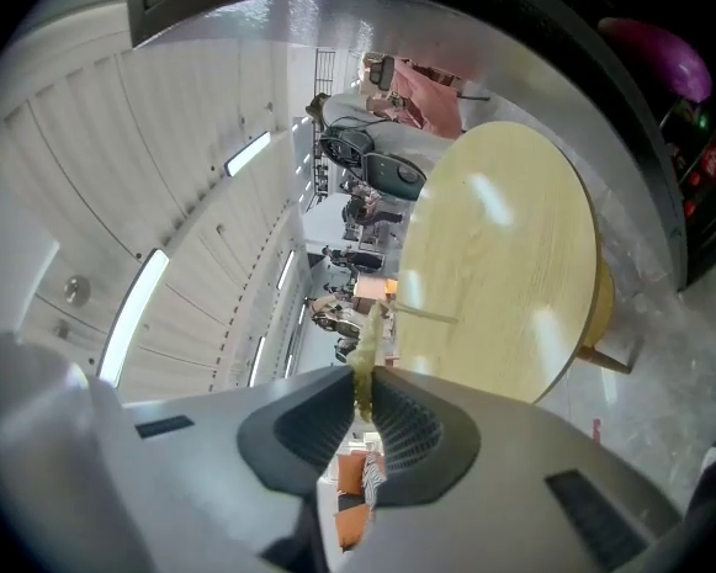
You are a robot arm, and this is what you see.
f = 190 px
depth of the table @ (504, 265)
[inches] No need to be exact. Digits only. 8
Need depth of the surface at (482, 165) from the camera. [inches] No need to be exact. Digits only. 9
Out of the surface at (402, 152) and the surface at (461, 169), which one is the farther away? surface at (402, 152)
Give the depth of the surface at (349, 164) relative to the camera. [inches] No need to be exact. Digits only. 45
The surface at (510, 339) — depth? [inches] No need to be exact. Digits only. 7
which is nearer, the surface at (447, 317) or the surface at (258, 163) surface at (447, 317)
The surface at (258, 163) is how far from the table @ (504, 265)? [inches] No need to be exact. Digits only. 150
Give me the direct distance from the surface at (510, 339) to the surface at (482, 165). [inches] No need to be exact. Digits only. 11
